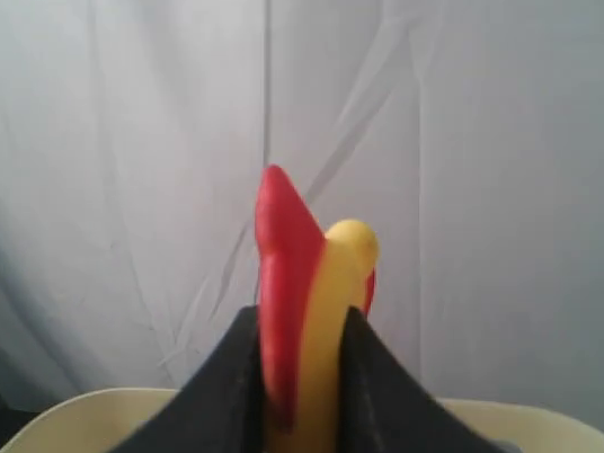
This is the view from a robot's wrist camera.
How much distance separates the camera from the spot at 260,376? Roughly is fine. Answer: That's 10 cm.
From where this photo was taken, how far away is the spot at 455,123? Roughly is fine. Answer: 45 cm or so.
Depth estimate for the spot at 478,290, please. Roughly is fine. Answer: Somewhere near 49 cm.
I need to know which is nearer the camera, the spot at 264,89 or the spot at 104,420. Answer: It looks like the spot at 104,420 is nearer.
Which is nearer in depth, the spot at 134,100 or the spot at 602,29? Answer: The spot at 602,29 is closest.
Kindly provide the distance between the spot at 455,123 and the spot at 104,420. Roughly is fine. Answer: Roughly 35 cm in a straight line.
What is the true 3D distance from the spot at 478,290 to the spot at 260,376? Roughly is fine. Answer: It comes to 43 cm.
